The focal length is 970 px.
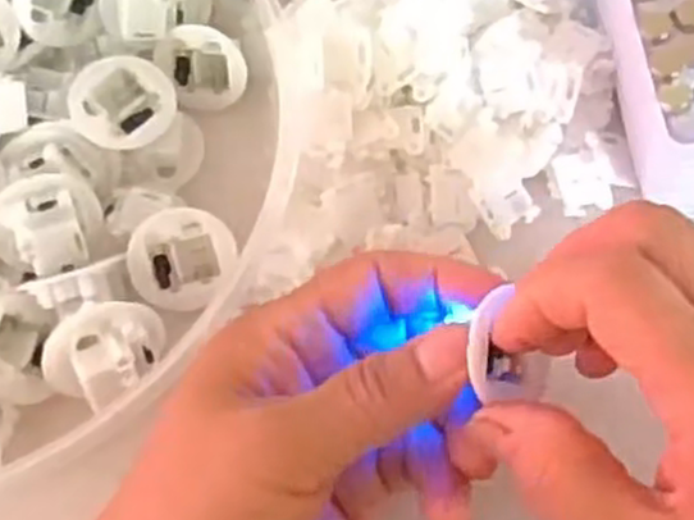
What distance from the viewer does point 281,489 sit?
0.244 m

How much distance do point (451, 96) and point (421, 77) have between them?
0.012m

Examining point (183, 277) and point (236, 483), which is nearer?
point (236, 483)

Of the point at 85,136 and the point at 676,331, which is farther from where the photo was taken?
the point at 85,136

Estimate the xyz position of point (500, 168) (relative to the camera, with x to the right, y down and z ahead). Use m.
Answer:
(0.052, -0.031, 0.325)

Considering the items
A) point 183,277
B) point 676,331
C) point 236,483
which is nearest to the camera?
point 676,331

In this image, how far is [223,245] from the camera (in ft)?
1.052

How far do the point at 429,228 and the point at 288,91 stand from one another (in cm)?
6.5

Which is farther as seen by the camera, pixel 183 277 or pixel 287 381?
pixel 183 277

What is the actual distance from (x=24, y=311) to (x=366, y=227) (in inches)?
4.25

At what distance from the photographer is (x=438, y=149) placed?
0.334 metres

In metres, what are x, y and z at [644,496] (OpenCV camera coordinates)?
(0.069, 0.054, 0.225)

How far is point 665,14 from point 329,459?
183mm

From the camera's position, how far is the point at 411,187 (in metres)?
0.335

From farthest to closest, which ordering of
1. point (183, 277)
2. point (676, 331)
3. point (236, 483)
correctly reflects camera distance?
1. point (183, 277)
2. point (236, 483)
3. point (676, 331)

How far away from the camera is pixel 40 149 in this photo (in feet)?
1.085

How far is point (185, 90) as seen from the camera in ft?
1.165

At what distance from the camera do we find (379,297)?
27.7 centimetres

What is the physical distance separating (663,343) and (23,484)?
0.197 meters

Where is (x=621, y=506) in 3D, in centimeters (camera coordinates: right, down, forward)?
(6.2, 5.6, 22.2)

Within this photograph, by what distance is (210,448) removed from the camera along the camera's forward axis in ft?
0.812

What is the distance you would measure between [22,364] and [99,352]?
33 millimetres

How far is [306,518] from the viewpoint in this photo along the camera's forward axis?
249mm
